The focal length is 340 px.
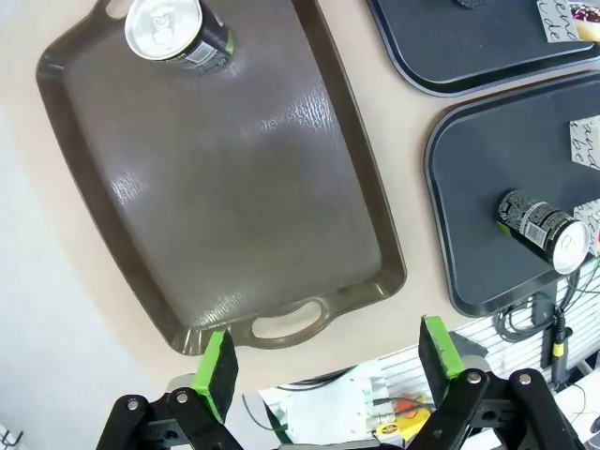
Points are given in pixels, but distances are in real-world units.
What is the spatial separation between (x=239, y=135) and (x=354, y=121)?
10.9cm

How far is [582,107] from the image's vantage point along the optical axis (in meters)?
0.297

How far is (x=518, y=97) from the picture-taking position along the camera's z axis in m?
0.298

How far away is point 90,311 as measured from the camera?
389 mm

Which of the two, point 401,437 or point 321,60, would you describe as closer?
point 321,60

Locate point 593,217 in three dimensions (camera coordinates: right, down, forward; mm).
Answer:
(372, -16, 314)

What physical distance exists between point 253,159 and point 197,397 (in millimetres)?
245

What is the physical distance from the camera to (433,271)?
37.4cm

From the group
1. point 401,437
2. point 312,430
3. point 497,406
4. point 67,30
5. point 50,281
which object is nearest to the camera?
point 497,406

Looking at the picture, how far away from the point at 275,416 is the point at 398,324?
36.4cm

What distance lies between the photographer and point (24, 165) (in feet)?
1.018

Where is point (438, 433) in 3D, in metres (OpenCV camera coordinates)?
(0.038, 0.057, 0.077)

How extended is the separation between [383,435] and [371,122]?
2.169ft

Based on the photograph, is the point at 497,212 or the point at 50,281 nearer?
the point at 497,212

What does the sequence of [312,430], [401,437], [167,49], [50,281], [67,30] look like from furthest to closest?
[401,437], [312,430], [50,281], [67,30], [167,49]

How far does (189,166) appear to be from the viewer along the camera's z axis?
1.052 feet

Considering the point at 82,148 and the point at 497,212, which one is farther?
the point at 497,212

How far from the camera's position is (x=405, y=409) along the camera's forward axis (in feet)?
2.089

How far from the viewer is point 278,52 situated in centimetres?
28.3

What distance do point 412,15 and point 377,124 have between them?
0.385 ft

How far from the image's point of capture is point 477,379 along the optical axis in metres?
0.095

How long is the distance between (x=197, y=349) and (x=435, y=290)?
29.8cm

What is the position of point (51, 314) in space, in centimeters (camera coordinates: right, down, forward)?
(-36.7, 12.5, 39.6)
